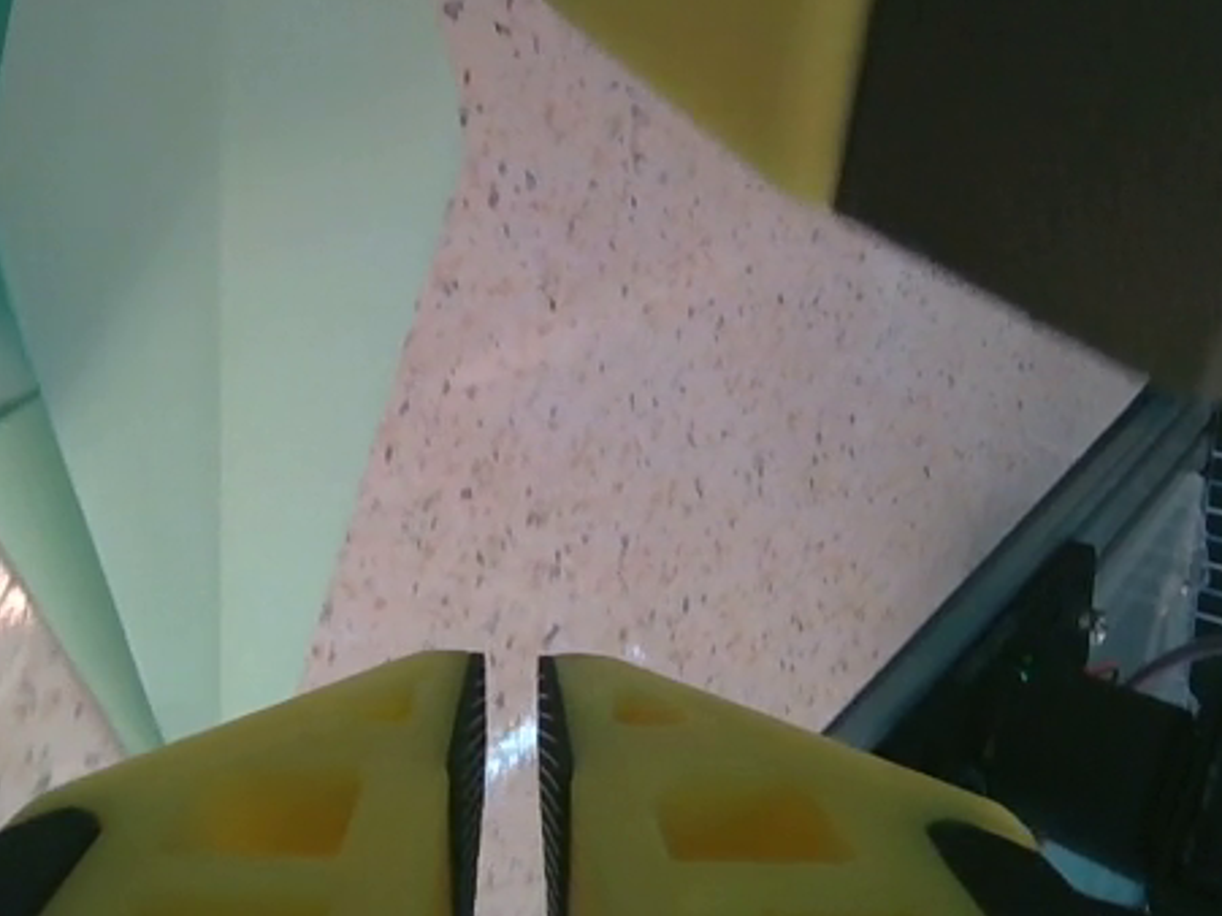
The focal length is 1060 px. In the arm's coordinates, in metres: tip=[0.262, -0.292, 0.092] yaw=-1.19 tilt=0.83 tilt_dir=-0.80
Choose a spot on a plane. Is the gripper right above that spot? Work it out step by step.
Plane: at (215, 288)
Going straight down, the gripper lands at: (104, 473)
Error right in the picture ≈ 0.019 m
Error up in the picture ≈ 0.025 m
Picture right, in the arm's axes = (cos(yaw), sin(yaw)) = (cos(-1.19), sin(-1.19)) = (0.372, -0.928)
Picture up, in the arm's axes = (-sin(yaw), cos(yaw)) = (0.928, 0.372)
Move = error right × picture right + error up × picture up = 0.019 × (0.372, -0.928) + 0.025 × (0.928, 0.372) = (0.030, -0.008) m
Target = tip + move = (0.262, -0.292) + (0.030, -0.008) = (0.292, -0.300) m
Length of the move = √(0.030² + (-0.008)²) = 0.031 m
Lined up (within 0.02 m)? 0.031 ≥ 0.02, so no
